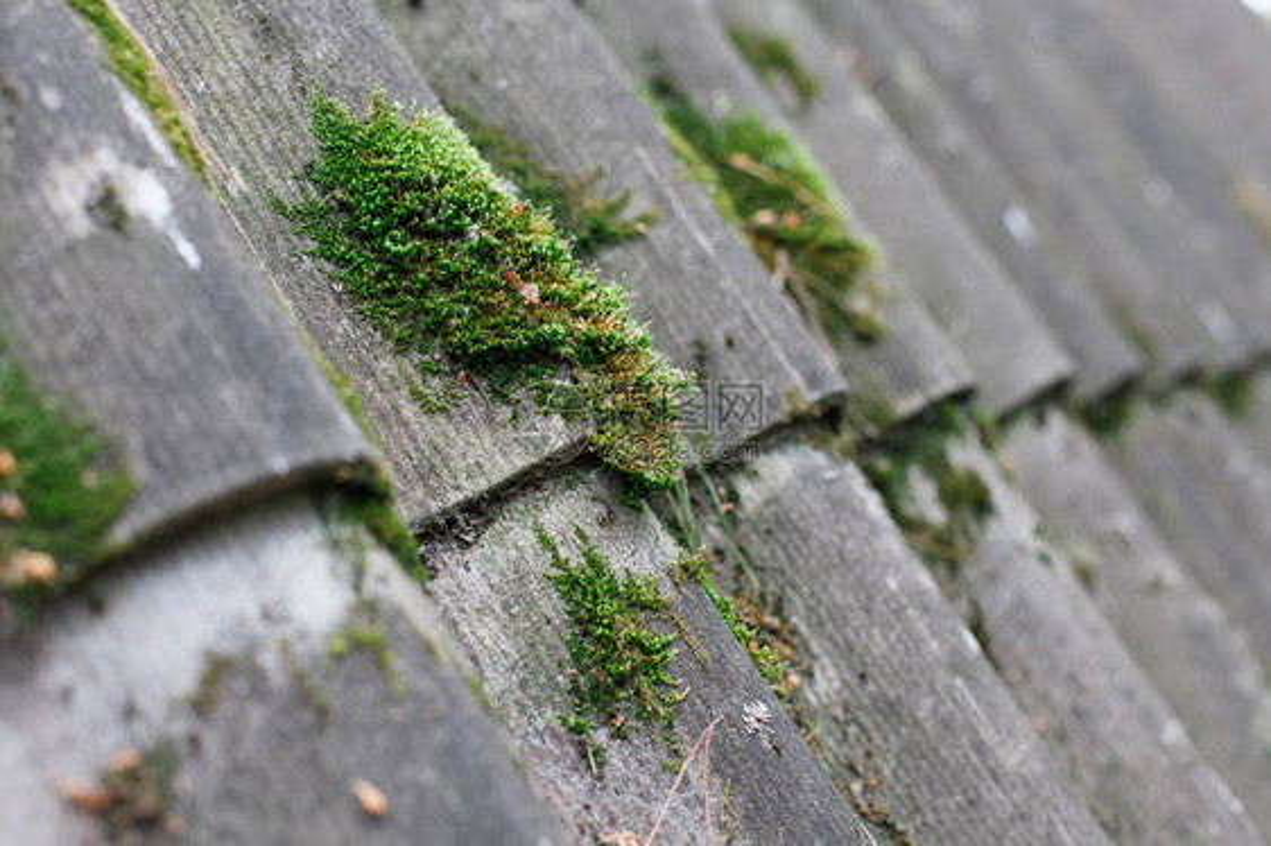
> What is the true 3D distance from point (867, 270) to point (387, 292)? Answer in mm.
about 210 mm
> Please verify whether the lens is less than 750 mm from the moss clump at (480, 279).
yes
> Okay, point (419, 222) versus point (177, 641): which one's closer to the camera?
point (177, 641)
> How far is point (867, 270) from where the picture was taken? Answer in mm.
about 438 mm
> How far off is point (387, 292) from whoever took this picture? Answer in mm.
about 308 mm
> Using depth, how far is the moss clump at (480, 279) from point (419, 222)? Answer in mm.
about 24 mm
